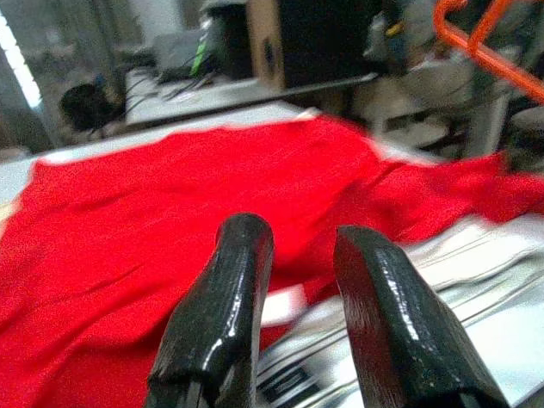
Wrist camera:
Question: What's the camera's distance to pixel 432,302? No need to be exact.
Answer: approx. 0.06 m

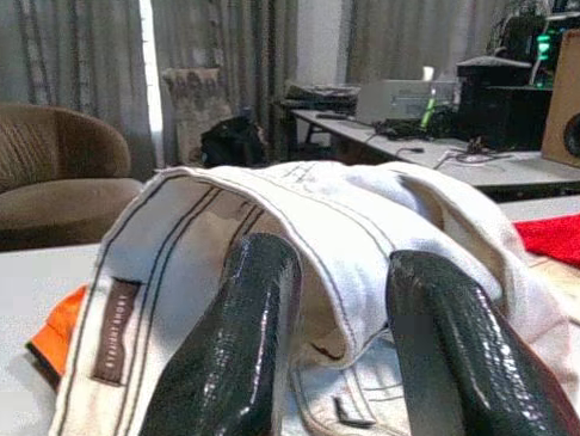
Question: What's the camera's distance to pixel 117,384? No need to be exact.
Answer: approx. 0.22 m

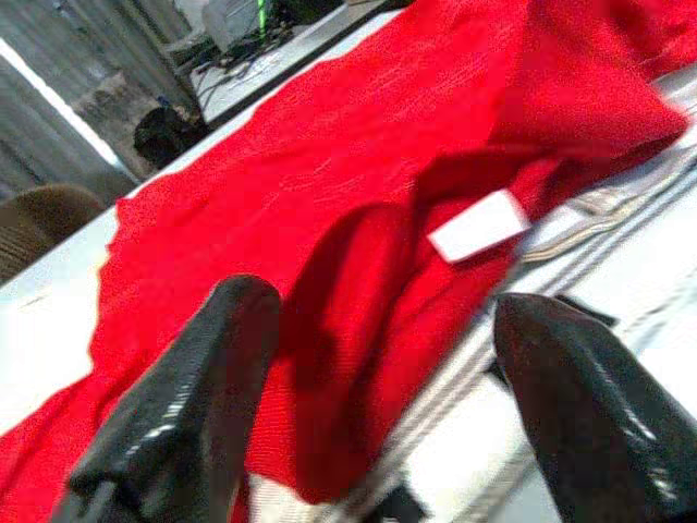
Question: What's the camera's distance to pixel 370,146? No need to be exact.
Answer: approx. 0.29 m

